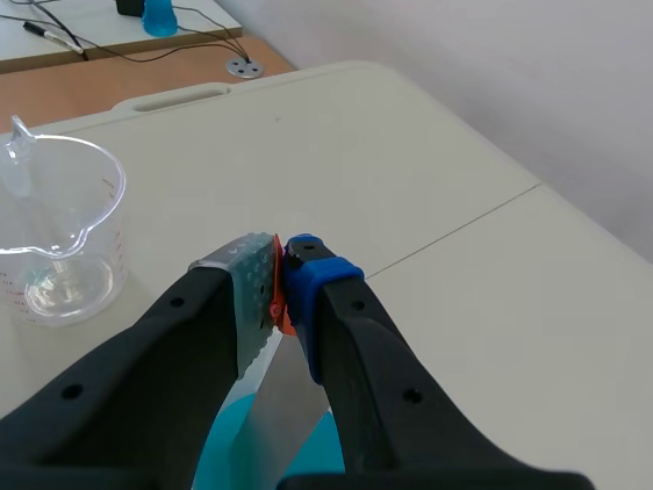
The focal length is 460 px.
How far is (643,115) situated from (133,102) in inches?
21.28

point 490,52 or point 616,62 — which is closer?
point 616,62

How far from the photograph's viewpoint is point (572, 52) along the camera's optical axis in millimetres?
524

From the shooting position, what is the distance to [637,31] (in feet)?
1.53

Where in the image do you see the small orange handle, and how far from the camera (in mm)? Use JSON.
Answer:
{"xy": [278, 295], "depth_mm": 126}

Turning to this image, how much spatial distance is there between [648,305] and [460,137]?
23.8 cm

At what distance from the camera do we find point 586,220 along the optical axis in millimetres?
437

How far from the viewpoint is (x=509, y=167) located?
47.0 centimetres

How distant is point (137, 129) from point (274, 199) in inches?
5.64

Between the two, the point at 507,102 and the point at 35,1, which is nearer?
the point at 507,102

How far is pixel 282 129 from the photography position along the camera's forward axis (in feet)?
1.46

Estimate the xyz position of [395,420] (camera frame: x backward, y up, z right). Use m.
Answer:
(-0.061, -0.023, 0.009)

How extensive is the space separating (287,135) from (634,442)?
0.37m

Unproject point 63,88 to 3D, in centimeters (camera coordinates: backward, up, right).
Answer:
(-76.1, 26.6, -44.7)

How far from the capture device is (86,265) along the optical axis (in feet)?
0.78

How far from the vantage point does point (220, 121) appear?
1.430 feet

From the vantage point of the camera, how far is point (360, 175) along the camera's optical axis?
42.2 centimetres

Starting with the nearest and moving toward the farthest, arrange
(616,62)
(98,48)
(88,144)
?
(88,144), (616,62), (98,48)
